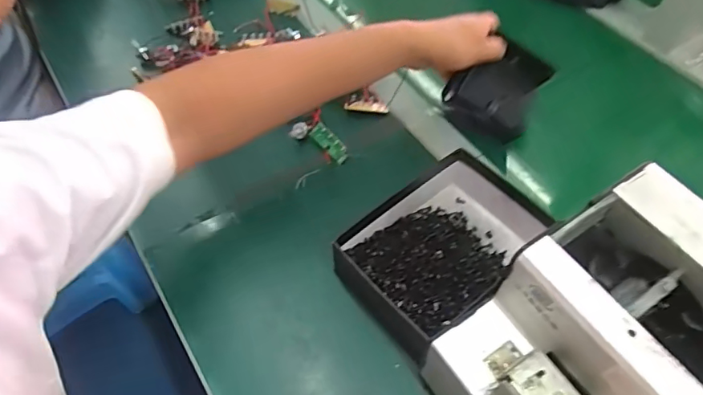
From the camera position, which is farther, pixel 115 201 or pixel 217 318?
pixel 217 318

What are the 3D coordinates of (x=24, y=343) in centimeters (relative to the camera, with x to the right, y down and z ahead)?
(-20.2, 9.0, 31.3)

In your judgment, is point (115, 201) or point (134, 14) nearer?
point (115, 201)

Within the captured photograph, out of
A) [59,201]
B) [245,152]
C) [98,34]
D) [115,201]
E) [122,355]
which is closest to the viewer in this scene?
[59,201]

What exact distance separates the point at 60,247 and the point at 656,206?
36.4cm

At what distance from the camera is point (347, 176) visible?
0.517 m

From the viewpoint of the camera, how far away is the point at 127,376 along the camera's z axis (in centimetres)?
121.5

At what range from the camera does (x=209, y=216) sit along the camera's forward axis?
0.490 metres

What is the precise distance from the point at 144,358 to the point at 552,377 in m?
1.153

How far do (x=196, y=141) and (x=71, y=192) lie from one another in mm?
116

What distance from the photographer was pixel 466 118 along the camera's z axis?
0.570m

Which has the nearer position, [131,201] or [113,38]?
[131,201]

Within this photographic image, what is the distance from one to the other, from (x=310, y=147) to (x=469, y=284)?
217 mm

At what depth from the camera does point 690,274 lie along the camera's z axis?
30.9 cm

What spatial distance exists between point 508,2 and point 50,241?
0.751 metres

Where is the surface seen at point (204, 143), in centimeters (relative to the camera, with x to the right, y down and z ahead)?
(-11.5, -4.2, 39.6)

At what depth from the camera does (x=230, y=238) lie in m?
0.481

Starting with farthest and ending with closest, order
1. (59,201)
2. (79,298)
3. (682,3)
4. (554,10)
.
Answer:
(79,298) → (554,10) → (682,3) → (59,201)

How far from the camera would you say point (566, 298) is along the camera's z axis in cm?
28.8

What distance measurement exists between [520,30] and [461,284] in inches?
21.26

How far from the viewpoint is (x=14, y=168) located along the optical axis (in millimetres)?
276

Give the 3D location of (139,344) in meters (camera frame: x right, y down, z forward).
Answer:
(-0.511, 0.353, 1.220)

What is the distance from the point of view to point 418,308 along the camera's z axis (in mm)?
412
